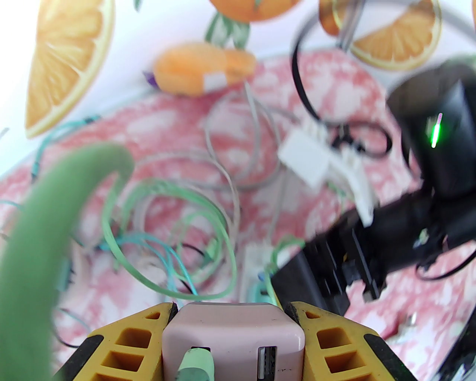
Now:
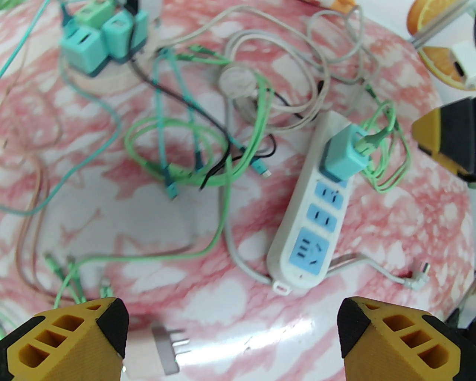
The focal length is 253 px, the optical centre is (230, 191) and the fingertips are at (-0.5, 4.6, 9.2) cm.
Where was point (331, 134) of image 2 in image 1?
[252, 276]
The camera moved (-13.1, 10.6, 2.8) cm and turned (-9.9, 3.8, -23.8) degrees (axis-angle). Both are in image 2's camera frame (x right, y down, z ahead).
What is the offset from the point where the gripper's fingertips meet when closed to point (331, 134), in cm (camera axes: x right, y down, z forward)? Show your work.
Same point in image 1: (252, 276)
Lens distortion: too large to triangulate
Depth by eye: about 24.3 cm
Right of the camera: about 10.5 cm
Down from the camera: about -5.9 cm
From the fingertips = (right, down, depth) - fingertips = (10.5, -5.9, 24.3) - (-0.5, 4.6, 9.2) = (11.0, -10.5, 15.1) cm
Between the fingers? no
